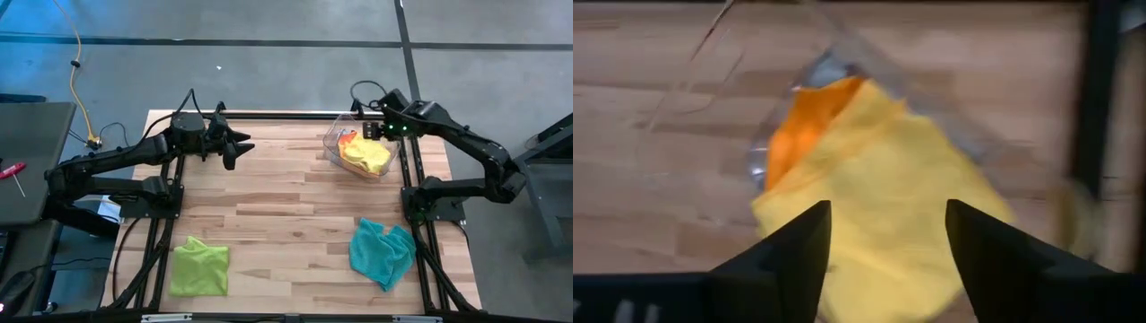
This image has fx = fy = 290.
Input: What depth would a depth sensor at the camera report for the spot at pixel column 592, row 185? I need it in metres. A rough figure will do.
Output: roughly 0.34 meters
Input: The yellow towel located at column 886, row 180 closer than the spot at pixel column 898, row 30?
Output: yes
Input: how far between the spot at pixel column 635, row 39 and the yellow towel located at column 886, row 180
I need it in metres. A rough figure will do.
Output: roughly 0.33 meters
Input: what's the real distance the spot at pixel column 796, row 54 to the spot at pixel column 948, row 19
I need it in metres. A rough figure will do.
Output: roughly 0.15 meters
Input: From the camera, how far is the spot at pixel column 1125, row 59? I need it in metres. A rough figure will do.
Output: roughly 0.23 meters
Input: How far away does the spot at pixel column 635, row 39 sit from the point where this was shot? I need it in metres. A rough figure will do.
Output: roughly 0.33 meters
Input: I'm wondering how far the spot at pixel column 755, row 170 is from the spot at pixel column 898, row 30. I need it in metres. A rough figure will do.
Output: roughly 0.20 meters
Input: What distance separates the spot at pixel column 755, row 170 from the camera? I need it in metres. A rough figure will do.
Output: roughly 0.30 meters
